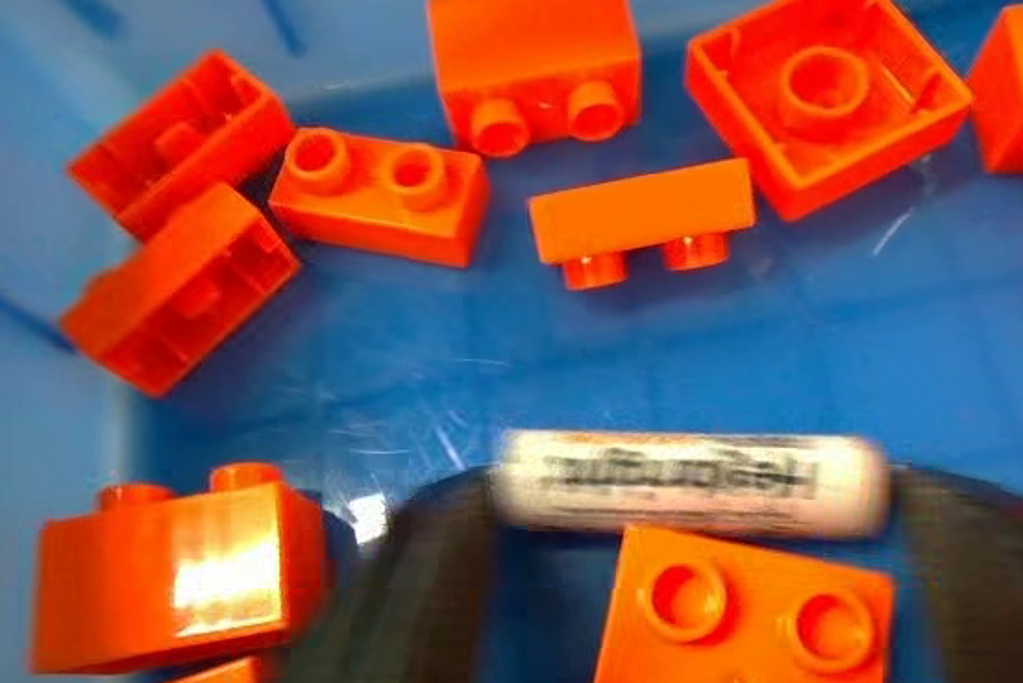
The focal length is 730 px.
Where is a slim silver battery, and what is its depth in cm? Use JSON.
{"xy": [785, 485], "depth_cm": 9.6}
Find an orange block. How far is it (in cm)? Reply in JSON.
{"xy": [394, 198], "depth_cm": 11.7}
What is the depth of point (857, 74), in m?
0.11
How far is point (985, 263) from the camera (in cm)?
11.6
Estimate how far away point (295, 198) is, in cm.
11.8
